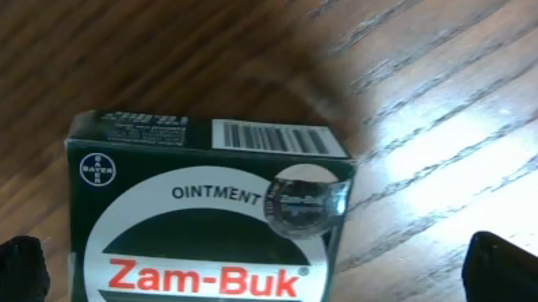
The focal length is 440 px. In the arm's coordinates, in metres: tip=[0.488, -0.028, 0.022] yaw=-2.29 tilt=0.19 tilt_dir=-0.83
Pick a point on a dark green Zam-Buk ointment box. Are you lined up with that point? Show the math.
Dark green Zam-Buk ointment box: pixel (209, 197)
Spot straight below the gripper: (240, 247)
Gap right in the picture ~ -0.007 m
Gap up in the picture ~ 0.013 m
Picture right, in the arm's axes = (cos(yaw), sin(yaw)) = (cos(-2.29), sin(-2.29)) = (-0.659, -0.752)
Picture up, in the arm's axes = (-sin(yaw), cos(yaw)) = (0.752, -0.659)
Move = gap right * picture right + gap up * picture up = -0.007 * (-0.659, -0.752) + 0.013 * (0.752, -0.659) = (0.014, -0.003) m
Goal = tip + move = (0.488, -0.028) + (0.014, -0.003) = (0.502, -0.031) m
Distance to move = sqrt(0.014**2 + (-0.003)**2) = 0.014 m
Lined up (within 0.02 m)? 0.014 < 0.02, so yes
